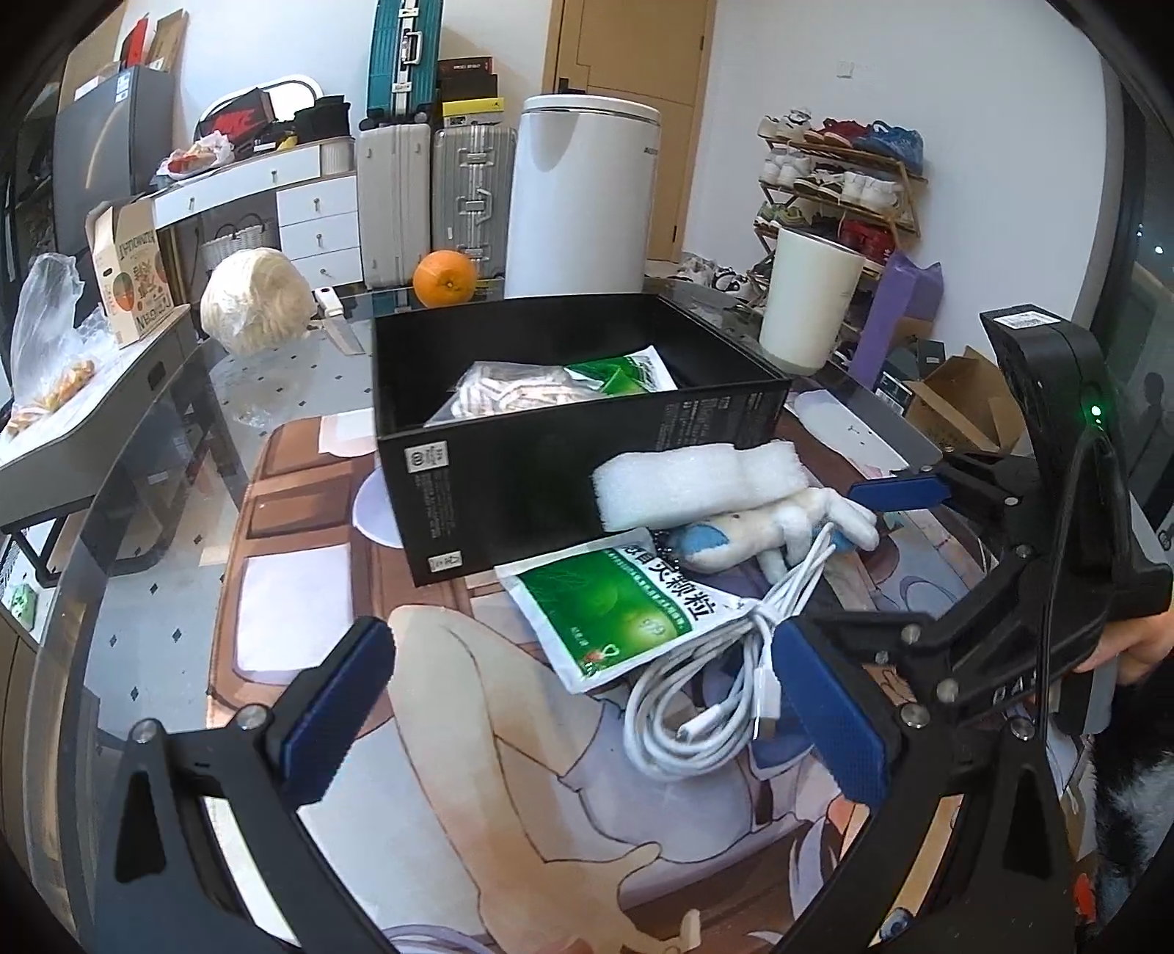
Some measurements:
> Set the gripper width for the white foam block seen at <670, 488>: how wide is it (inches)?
1.0 inches.
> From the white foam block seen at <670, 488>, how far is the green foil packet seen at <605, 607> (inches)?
1.8 inches.
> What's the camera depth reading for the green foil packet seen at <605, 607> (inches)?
5.9 inches.
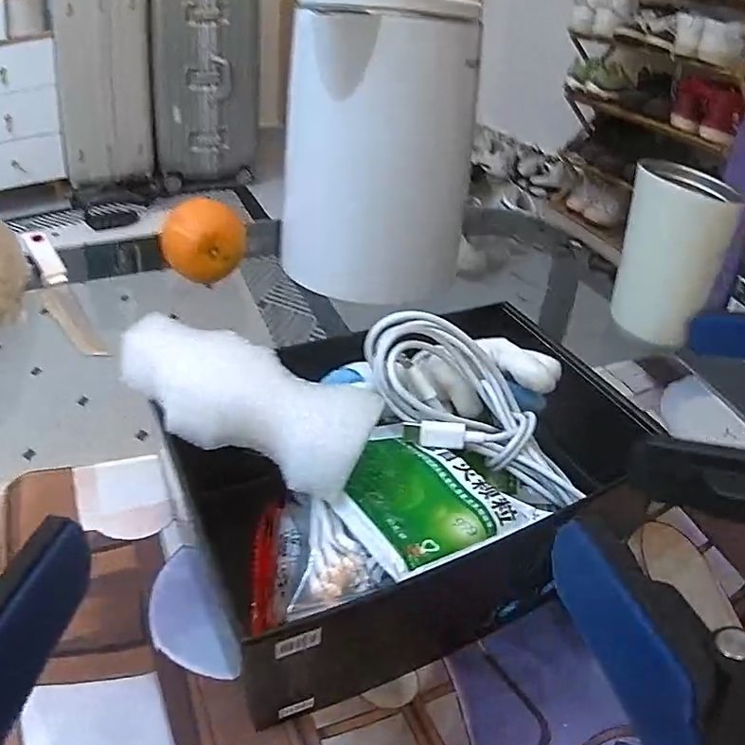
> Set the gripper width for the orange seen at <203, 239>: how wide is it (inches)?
2.5 inches.
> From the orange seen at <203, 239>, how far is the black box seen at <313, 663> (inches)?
12.3 inches.
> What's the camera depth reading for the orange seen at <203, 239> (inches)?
15.8 inches.
